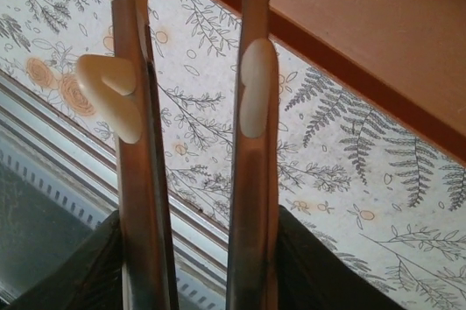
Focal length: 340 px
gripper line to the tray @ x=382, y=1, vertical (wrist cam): up 5 cm
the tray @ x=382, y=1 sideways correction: right 8 cm
